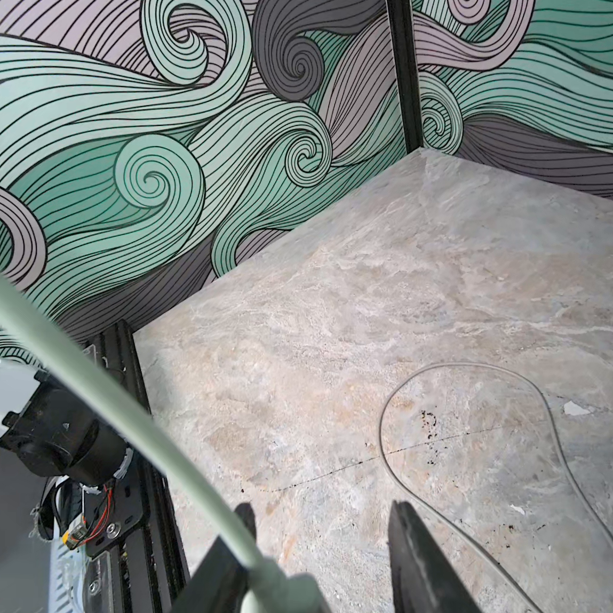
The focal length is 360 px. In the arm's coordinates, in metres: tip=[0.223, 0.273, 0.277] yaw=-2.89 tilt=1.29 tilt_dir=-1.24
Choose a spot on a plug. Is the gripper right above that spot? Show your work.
Plug: pixel (277, 598)
Where the gripper would land: below the picture
Gap right in the picture ≈ -0.005 m
Gap up in the picture ≈ -0.017 m (measured in the arm's xy plane; from this camera angle, the point appears above the landing spot)
Picture right, in the arm's axes = (cos(yaw), sin(yaw)) = (cos(-2.89), sin(-2.89)) = (-0.969, -0.249)
Picture up, in the arm's axes = (-sin(yaw), cos(yaw)) = (0.249, -0.969)
Move = gap right × picture right + gap up × picture up = -0.005 × (-0.969, -0.249) + (-0.017) × (0.249, -0.969) = (0.001, 0.018) m
Target = tip + move = (0.223, 0.273) + (0.001, 0.018) = (0.224, 0.291) m
Distance to move = √(0.001² + 0.018²) = 0.018 m
Lined up (within 0.02 m)? 0.018 < 0.02, so yes
